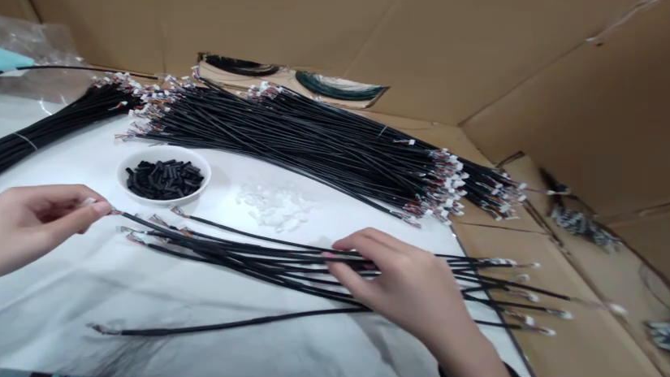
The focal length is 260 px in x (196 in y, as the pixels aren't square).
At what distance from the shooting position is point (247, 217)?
336 millimetres

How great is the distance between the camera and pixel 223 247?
29.4 centimetres

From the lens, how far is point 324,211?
407mm

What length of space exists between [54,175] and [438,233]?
1.872 feet

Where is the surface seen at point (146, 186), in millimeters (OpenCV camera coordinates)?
(-237, -1, 277)

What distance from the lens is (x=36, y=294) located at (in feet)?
0.58

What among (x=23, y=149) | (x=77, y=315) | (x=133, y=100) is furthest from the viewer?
(x=133, y=100)

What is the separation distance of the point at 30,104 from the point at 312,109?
0.48m

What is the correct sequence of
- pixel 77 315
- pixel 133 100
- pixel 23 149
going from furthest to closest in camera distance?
pixel 133 100, pixel 23 149, pixel 77 315

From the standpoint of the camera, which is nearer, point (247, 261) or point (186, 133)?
point (247, 261)

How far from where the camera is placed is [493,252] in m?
0.50

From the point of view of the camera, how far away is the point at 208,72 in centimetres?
49.9

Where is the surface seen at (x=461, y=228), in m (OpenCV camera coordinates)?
(0.179, 0.079, 0.503)

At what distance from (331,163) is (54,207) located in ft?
1.26

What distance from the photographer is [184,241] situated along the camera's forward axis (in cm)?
27.2

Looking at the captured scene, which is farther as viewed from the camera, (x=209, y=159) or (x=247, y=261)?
(x=209, y=159)

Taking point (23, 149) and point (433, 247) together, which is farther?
point (433, 247)

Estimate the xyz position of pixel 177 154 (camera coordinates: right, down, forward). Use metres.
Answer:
(-0.220, -0.064, 0.320)

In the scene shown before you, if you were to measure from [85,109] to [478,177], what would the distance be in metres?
0.68

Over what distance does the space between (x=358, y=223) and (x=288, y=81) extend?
47.0cm

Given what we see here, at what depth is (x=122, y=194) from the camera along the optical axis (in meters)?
0.27

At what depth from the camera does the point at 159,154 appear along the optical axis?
311 mm

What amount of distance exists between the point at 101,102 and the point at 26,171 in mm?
184
